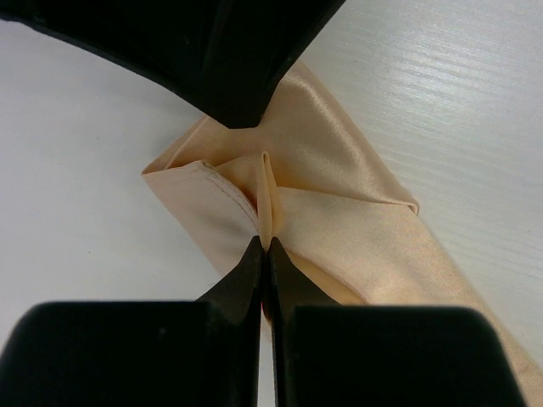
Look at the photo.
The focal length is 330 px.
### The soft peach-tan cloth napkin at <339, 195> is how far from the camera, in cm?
14.5 cm

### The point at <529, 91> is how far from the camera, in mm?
120 mm

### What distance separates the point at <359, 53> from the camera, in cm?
12.6 cm

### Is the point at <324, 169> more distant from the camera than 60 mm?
yes

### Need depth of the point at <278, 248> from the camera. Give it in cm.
13.0 cm

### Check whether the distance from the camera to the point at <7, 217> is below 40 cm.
yes

